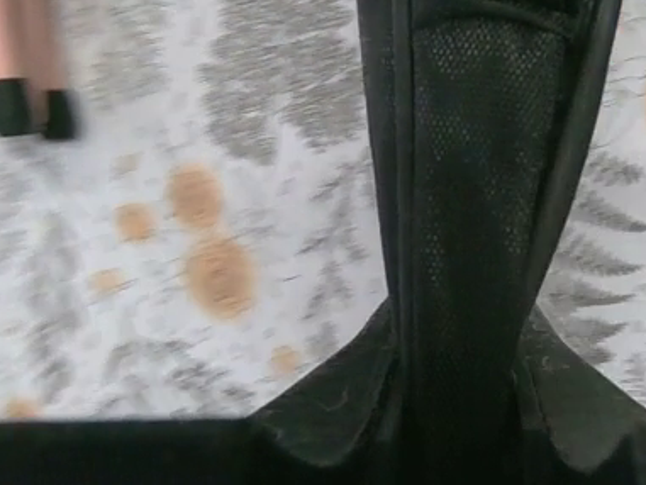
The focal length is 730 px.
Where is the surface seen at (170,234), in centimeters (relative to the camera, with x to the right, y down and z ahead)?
(-7.3, -0.4, 38.7)

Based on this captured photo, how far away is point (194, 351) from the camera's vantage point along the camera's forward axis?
39.3 cm

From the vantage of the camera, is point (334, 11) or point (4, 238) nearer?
point (334, 11)

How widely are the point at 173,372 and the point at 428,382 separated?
13.06 inches

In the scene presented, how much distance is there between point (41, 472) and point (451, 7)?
61 millimetres

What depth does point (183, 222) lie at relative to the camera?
382 millimetres

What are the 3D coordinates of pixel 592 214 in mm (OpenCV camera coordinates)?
(112, -11, 290)

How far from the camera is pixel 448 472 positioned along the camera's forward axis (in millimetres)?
83

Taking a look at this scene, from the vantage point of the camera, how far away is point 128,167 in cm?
39.2

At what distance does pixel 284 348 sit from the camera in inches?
14.50

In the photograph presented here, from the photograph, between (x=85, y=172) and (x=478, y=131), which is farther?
(x=85, y=172)

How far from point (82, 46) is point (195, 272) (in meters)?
0.127

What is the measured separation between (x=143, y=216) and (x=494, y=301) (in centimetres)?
33.1

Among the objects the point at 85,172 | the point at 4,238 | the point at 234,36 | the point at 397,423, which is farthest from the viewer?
the point at 4,238

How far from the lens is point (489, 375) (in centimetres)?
8.2

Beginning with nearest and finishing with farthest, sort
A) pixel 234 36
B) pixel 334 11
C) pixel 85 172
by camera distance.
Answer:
pixel 334 11 → pixel 234 36 → pixel 85 172

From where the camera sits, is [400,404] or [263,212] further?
[263,212]

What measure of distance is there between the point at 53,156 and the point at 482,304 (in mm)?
369

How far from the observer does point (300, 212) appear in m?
0.352

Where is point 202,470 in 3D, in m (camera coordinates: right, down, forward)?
(-0.005, 0.010, 0.035)

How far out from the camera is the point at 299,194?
351 millimetres

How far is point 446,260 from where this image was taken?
0.082 meters

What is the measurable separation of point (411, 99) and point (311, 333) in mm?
285
